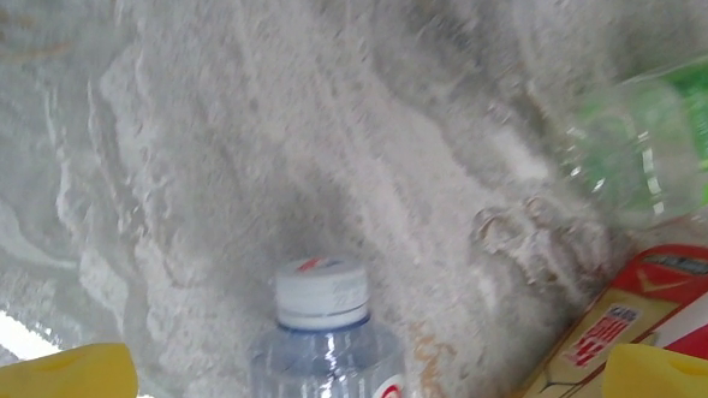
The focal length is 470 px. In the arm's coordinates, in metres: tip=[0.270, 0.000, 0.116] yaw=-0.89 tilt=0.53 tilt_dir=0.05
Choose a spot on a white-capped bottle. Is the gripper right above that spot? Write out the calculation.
White-capped bottle: pixel (322, 373)
Spot straight below the gripper: (305, 298)
Gap right in the picture: about 0.004 m
Gap up in the picture: about -0.022 m
Picture right, in the arm's axes = (cos(yaw), sin(yaw)) = (cos(-0.89), sin(-0.89)) = (0.629, -0.777)
Picture up, in the arm's axes = (-sin(yaw), cos(yaw)) = (0.777, 0.629)
Move = gap right * picture right + gap up * picture up = 0.004 * (0.629, -0.777) + (-0.022) * (0.777, 0.629) = (-0.015, -0.017) m
Target = tip + move = (0.270, 0.000) + (-0.015, -0.017) = (0.255, -0.017) m
Distance to move = sqrt((-0.015)^2 + (-0.017)^2) = 0.023 m
Lined up (within 0.02 m)? 0.023 >= 0.02, so no
